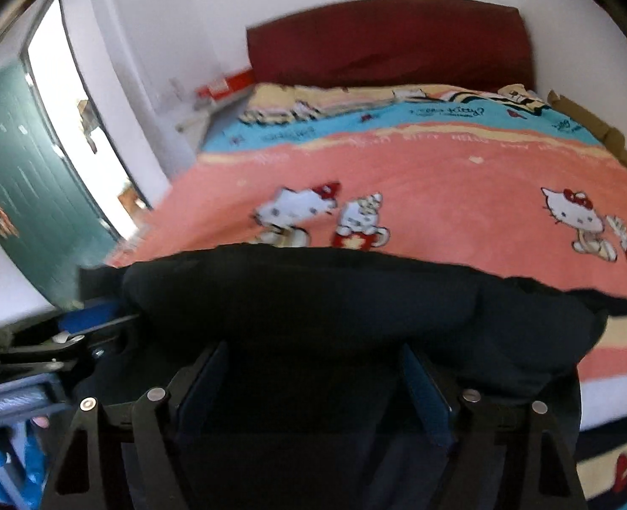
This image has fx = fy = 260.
pixel (348, 178) observed depth - 49.3 cm
distance camera to pixel (433, 63) - 86.9 cm
real distance pixel (207, 238) to pixel (324, 176) - 26.2 cm
closest to lens, pixel (268, 213) or pixel (162, 131) - pixel (268, 213)
